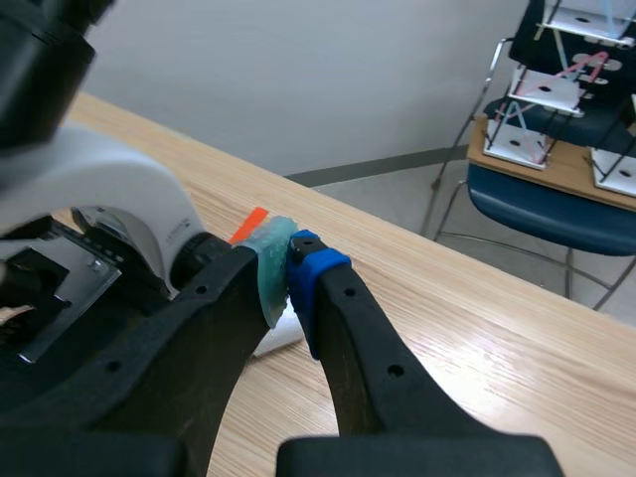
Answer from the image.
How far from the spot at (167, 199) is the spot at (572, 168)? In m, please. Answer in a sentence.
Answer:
It comes to 1.067 metres.
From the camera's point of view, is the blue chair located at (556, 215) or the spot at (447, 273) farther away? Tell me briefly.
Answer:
Probably the blue chair located at (556, 215).
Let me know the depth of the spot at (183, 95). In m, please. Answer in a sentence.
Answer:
It's roughly 1.085 metres from the lens.
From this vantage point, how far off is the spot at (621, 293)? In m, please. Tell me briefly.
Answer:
1.395 metres or so.
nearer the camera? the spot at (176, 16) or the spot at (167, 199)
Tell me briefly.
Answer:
The spot at (167, 199).
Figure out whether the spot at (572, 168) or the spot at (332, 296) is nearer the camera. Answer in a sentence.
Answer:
It looks like the spot at (332, 296) is nearer.
